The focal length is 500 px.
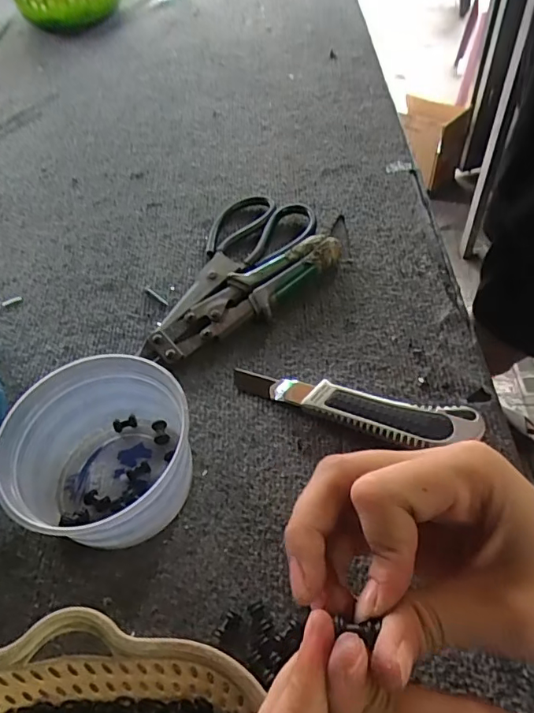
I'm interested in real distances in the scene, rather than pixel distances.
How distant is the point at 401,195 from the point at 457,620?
450 millimetres

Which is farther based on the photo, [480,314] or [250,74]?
[480,314]

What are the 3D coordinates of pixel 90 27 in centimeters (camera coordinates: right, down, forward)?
(-32.1, -60.0, 92.2)

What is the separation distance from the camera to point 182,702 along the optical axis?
0.806ft

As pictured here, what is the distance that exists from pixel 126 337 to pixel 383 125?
15.97 inches

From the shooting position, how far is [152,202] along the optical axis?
0.559 meters

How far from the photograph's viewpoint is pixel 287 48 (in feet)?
2.598

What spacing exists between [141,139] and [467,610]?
641 mm

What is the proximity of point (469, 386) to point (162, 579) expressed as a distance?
0.254 m

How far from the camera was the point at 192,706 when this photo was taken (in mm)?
244

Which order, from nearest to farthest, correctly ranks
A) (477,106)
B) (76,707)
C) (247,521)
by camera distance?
(76,707), (247,521), (477,106)

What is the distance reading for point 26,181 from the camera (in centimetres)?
60.6

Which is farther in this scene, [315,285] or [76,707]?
[315,285]

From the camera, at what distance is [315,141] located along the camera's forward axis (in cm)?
60.8

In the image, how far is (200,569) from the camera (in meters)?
0.316

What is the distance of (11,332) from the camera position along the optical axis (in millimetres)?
452

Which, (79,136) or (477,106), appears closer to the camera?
(79,136)

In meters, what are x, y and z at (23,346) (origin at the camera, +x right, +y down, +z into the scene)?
(-0.213, -0.009, 0.441)

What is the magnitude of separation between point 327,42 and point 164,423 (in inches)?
27.41

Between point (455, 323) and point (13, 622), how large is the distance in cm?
37.5

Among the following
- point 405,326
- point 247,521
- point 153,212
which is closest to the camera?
point 247,521

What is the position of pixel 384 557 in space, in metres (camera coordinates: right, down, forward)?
(0.038, 0.065, 0.164)

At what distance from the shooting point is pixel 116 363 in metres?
0.340
